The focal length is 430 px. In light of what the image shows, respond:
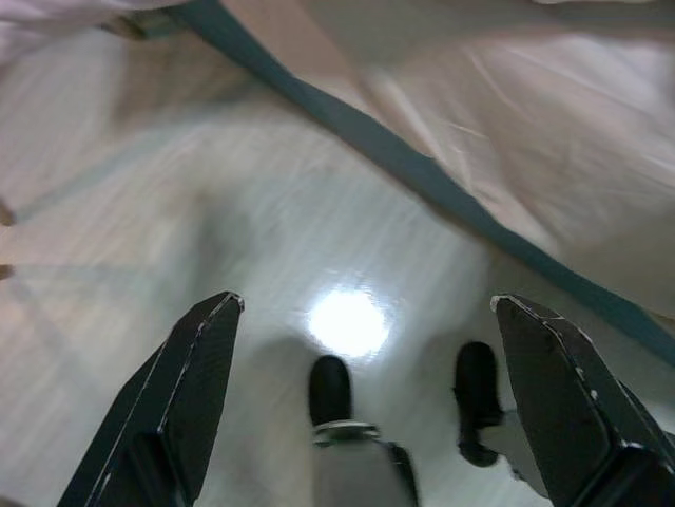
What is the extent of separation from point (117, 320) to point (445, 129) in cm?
54.2

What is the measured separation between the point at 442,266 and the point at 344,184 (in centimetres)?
20.7

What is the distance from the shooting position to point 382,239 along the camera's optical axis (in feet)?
2.276

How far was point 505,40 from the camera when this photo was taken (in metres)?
0.311

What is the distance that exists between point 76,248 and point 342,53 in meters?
0.501

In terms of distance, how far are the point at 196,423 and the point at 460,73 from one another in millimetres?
358

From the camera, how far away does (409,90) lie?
1.378 feet

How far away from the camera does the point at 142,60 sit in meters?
0.759

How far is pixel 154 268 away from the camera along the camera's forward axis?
25.89 inches

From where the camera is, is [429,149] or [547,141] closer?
[547,141]

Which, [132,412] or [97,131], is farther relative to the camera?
[97,131]

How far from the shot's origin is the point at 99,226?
660mm

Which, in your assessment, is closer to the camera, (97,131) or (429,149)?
(429,149)

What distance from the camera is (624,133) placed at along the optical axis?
31.5cm

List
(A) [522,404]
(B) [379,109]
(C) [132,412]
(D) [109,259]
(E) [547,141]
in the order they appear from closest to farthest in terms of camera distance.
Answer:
(C) [132,412]
(A) [522,404]
(E) [547,141]
(B) [379,109]
(D) [109,259]

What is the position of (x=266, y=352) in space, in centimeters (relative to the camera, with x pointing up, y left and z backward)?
(-15.4, 11.6, -66.0)

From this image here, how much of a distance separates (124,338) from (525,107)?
0.613m

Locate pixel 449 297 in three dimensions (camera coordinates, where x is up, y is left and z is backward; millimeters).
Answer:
(-73, -173, -691)

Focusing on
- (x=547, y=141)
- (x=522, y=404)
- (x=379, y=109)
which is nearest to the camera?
(x=522, y=404)

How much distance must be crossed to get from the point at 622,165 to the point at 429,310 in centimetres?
39.4

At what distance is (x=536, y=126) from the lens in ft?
1.170

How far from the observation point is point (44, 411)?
626 millimetres

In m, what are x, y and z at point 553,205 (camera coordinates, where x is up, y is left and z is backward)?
(0.046, -0.209, -0.425)
